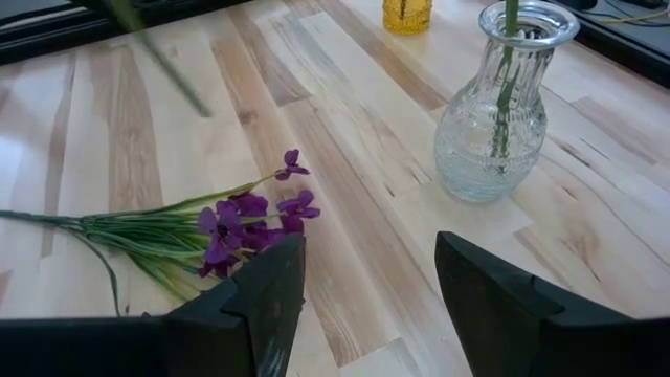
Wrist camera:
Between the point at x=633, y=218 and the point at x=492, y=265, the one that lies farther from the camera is the point at x=633, y=218.
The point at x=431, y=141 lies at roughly 32 cm from the camera.
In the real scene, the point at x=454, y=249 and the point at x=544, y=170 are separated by 24 cm, point to point.
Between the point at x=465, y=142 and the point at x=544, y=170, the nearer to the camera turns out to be the point at x=465, y=142.
